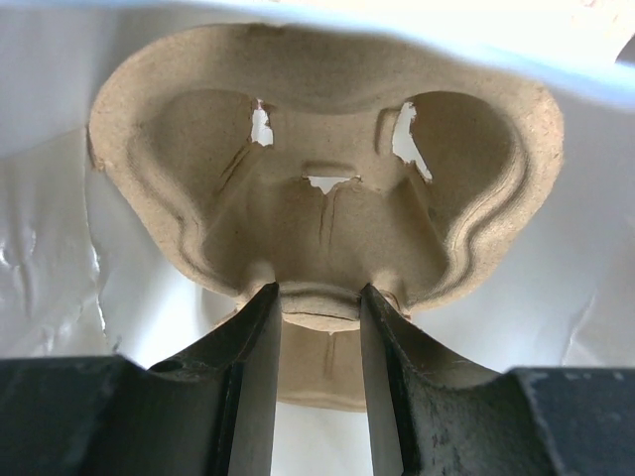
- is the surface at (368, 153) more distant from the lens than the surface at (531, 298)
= no
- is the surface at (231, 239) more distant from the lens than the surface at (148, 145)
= yes
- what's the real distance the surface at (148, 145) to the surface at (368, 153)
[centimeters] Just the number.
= 7.3
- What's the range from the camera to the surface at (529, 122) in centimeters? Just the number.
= 9.2
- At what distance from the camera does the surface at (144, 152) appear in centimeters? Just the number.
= 10.5
